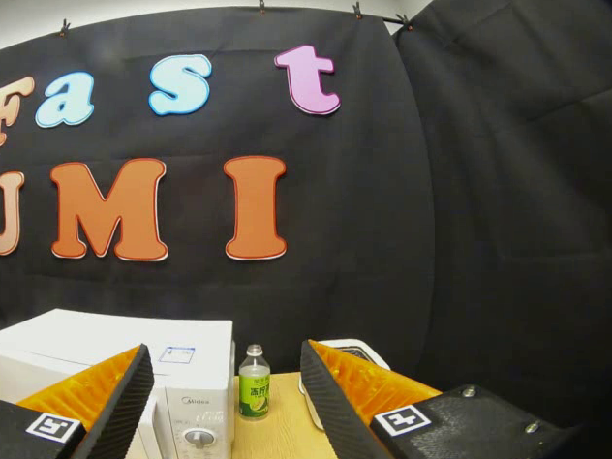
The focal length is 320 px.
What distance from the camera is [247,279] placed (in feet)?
2.65

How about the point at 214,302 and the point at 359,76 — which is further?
the point at 359,76

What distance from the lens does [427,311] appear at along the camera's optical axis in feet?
3.02

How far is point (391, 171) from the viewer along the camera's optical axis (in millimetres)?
915

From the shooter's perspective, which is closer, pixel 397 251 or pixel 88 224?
pixel 88 224

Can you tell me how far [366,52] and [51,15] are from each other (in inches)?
50.29

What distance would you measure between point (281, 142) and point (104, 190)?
52.6 cm

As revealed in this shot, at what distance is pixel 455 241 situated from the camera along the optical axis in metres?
0.87

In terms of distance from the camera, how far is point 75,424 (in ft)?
0.18

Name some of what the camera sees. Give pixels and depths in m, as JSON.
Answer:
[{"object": "green-labelled plastic bottle", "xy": [254, 383], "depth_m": 0.541}]

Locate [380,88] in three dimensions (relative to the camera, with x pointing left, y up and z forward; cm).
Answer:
(-28.2, 52.5, 94.3)

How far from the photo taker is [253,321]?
0.81m

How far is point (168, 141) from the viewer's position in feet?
2.50

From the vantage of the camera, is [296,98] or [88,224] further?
[296,98]

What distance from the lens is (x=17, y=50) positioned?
1.841 feet

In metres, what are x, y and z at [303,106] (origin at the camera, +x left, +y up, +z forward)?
(-0.009, 0.412, 0.862)

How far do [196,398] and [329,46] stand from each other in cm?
114.8

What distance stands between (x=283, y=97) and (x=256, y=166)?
263mm
